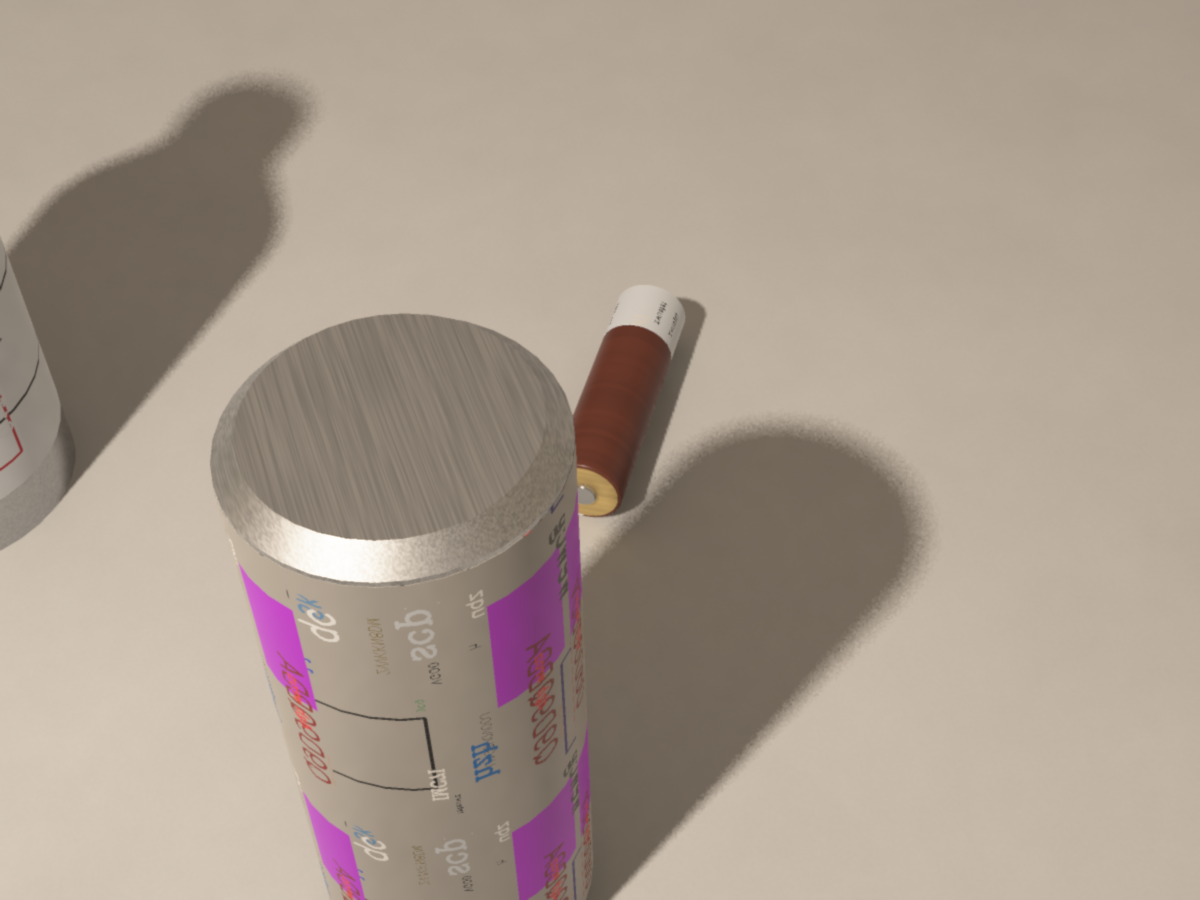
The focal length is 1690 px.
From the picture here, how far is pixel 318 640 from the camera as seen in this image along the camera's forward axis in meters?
0.241

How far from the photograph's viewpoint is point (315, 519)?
0.230m

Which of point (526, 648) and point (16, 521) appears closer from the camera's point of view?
point (526, 648)

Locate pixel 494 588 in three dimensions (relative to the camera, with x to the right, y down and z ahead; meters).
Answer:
(-0.015, 0.019, 0.237)

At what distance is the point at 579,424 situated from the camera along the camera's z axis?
403 mm

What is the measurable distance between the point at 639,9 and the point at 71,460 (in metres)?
0.245

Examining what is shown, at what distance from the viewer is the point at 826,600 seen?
38.7 cm

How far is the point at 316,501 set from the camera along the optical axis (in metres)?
0.233

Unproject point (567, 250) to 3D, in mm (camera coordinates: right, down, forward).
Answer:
(-9, -56, 471)

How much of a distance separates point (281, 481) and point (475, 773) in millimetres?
62

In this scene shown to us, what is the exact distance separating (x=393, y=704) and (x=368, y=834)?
4.2cm

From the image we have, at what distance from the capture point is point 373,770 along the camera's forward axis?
0.867 feet

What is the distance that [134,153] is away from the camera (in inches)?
19.85

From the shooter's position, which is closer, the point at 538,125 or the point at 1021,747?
the point at 1021,747

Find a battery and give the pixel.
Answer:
(623,394)

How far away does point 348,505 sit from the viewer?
9.13 inches

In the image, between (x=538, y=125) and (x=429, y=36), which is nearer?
(x=538, y=125)

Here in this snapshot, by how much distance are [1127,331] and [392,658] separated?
27.2cm
